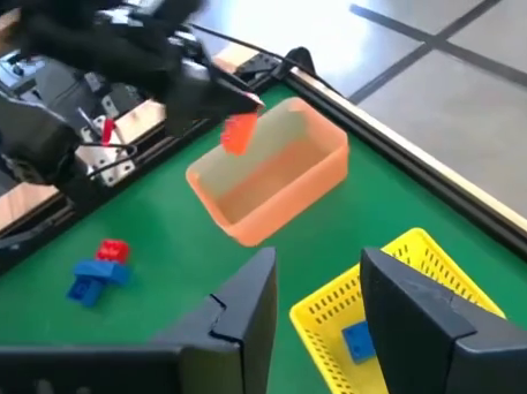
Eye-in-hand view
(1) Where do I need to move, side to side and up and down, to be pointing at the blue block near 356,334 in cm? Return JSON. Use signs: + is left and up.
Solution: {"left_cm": -5.2, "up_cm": -18.7}
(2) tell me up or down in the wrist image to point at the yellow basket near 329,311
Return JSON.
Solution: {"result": "down"}
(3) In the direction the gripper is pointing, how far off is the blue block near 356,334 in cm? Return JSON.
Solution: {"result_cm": 19.9}
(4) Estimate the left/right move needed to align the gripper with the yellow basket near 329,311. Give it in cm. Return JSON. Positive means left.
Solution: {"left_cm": -2.7}
